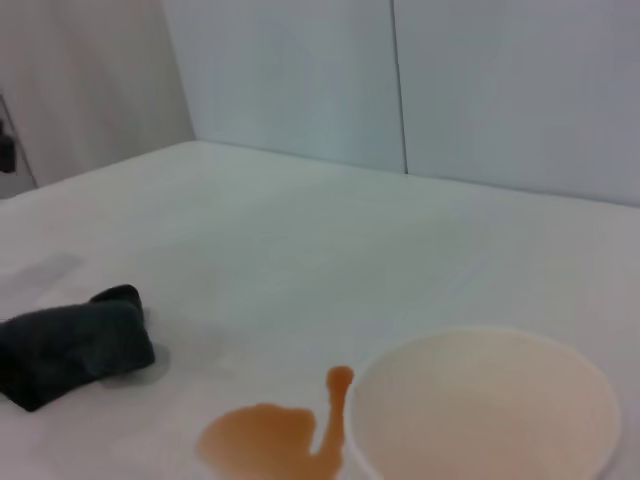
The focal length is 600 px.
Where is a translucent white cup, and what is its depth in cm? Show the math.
Position in the image: (478, 404)
Edge pixels: (346, 404), (617, 404)
Size in pixels = 617 - 346 = 271 px
Physical size ≈ 11.6 cm
Distance = focal length × physical size / size in pixels = 600 × 11.6 / 271 = 25.7 cm
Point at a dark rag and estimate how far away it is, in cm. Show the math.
Position in the image: (56, 350)
Edge pixels: (59, 308), (82, 384)
Size in pixels = √((82 - 59)² + (384 - 308)²) = 79 px
Physical size ≈ 4.6 cm
Distance = focal length × physical size / size in pixels = 600 × 4.6 / 79 = 34.9 cm
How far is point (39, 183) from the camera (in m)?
1.794
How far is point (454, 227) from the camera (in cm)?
46.3
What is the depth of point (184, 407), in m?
0.306
